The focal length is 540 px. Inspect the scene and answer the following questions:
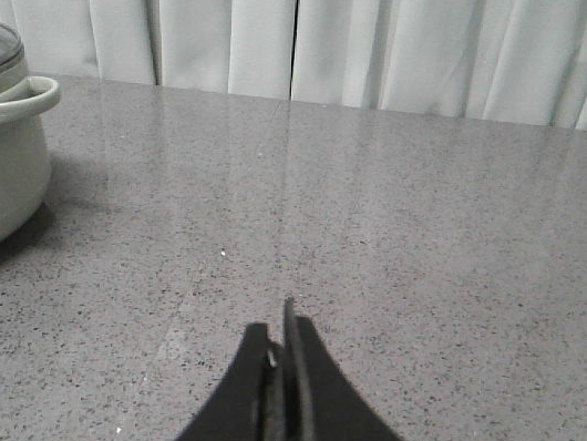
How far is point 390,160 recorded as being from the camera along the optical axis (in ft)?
2.017

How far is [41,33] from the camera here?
779mm

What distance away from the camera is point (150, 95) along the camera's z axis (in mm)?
748

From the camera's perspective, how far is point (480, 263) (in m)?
0.447

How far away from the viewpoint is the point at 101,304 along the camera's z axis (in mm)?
367

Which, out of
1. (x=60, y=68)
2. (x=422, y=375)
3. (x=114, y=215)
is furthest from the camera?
(x=60, y=68)

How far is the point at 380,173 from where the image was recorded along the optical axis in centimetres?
58.4

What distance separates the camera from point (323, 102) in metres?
0.777

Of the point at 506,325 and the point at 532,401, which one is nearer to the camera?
the point at 532,401

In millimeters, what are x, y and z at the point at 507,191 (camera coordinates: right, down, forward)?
(218, -30, 568)

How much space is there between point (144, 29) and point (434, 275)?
555 millimetres

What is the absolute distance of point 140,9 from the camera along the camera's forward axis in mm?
744

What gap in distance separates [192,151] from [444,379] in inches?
14.77

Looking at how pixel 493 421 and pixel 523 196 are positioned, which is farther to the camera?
pixel 523 196

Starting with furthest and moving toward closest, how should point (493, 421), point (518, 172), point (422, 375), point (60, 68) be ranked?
point (60, 68)
point (518, 172)
point (422, 375)
point (493, 421)

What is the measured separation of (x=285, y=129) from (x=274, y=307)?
0.345 meters

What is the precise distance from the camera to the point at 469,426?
12.07 inches

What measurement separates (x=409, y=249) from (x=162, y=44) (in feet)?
1.635

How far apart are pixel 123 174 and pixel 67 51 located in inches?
14.27

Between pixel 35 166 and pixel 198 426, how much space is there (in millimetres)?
389

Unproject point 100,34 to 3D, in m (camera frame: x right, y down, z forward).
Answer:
(-0.275, -0.264, 0.766)

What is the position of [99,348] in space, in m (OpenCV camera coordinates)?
(-0.119, 0.078, 0.332)

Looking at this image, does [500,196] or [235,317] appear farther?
[500,196]
